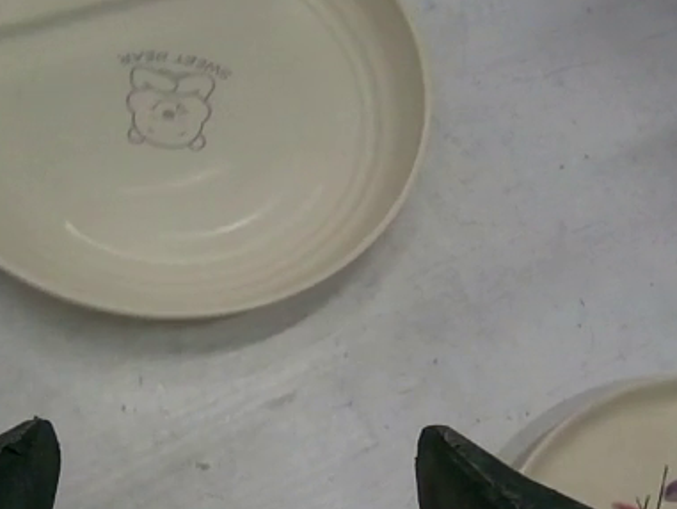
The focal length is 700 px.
(1) How far away from the fingertips is the cream plate @ column 167, row 121, in inches? Answer in JSON.
Solution: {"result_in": 6.7}
